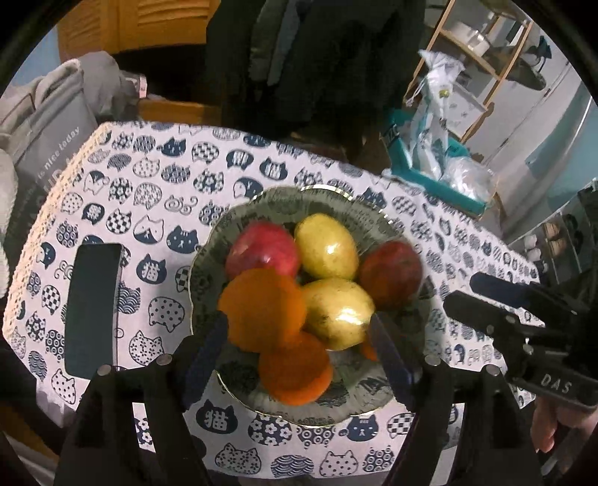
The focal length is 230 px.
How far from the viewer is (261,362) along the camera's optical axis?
16.3 centimetres

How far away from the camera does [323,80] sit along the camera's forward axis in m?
0.376

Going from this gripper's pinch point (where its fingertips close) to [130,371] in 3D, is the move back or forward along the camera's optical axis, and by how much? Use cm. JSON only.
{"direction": "back", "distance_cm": 6.7}

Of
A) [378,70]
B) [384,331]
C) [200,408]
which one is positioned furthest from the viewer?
[378,70]

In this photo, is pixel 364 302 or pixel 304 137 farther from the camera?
pixel 304 137

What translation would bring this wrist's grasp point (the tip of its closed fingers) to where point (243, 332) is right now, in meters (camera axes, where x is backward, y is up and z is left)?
(-0.009, -0.017, 0.035)

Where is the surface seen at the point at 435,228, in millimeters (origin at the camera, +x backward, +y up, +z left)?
(-327, 40, -228)

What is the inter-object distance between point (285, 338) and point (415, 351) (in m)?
0.088

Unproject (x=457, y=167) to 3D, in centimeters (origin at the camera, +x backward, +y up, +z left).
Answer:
(-47.0, 22.5, -42.4)

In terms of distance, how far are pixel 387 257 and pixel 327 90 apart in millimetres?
474

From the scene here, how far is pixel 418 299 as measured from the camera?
0.256m

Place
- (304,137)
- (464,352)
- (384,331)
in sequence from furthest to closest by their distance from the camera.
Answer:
(304,137), (464,352), (384,331)

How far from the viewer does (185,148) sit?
276mm

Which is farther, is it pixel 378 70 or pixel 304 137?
pixel 304 137

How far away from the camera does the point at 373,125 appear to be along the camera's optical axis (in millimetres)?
525

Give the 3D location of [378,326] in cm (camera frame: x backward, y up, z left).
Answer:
(-10.3, -3.6, -3.9)

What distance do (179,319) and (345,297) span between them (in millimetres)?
166

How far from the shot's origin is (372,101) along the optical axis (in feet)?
1.459

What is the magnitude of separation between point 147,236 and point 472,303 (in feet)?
1.032

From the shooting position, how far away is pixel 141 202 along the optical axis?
0.793 ft

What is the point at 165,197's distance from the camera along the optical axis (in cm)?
25.3

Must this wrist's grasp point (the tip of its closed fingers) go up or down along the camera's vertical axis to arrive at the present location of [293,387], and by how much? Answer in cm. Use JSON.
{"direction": "down", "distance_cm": 6.5}

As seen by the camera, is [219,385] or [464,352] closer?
[219,385]

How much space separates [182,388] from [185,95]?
81.4cm

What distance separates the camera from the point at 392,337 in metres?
0.089

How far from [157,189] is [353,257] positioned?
0.838 feet

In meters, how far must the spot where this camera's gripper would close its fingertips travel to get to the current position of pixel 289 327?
0.019
